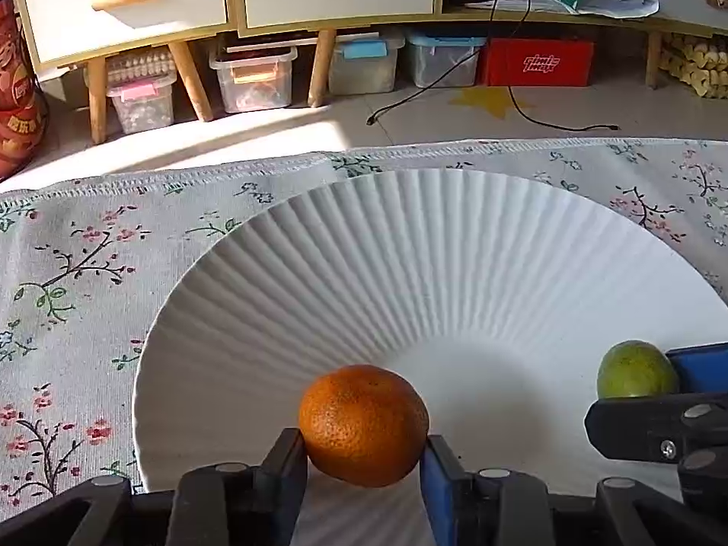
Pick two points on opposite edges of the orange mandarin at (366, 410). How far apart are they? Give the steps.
Physical size ≈ 3.1 cm
Edges: (340, 480), (383, 368)
Size in pixels = √((383 − 340)² + (480 − 368)²) = 120 px
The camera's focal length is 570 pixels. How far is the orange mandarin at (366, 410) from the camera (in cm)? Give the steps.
Depth = focal length × physical size / size in pixels = 570 × 3.1 / 120 = 14.7 cm
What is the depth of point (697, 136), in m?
1.130
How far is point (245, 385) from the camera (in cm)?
18.8
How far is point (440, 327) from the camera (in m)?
0.229
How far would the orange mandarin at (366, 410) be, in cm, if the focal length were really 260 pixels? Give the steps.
Depth = focal length × physical size / size in pixels = 260 × 3.1 / 120 = 6.7 cm
